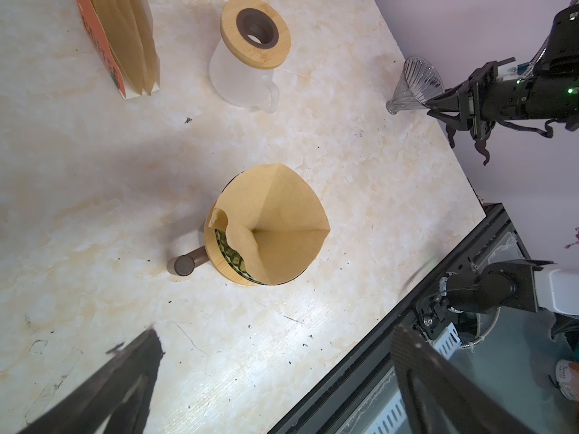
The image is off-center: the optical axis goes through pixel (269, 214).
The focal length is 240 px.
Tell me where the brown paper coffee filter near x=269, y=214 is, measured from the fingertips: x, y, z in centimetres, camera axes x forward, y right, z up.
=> (15.9, -0.5, 4.3)
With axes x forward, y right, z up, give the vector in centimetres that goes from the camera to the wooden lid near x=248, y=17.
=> (33.1, -3.8, 24.2)
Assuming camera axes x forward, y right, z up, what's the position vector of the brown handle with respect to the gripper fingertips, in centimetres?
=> (15.8, -8.2, 0.1)
